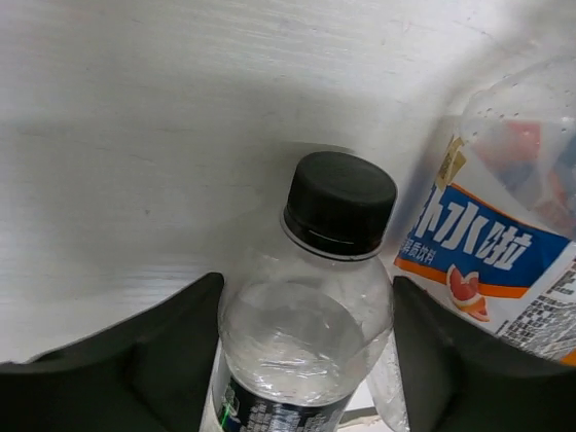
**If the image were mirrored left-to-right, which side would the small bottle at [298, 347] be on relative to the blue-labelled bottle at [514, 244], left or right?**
Right

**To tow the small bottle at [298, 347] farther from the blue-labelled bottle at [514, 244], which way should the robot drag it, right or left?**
Left

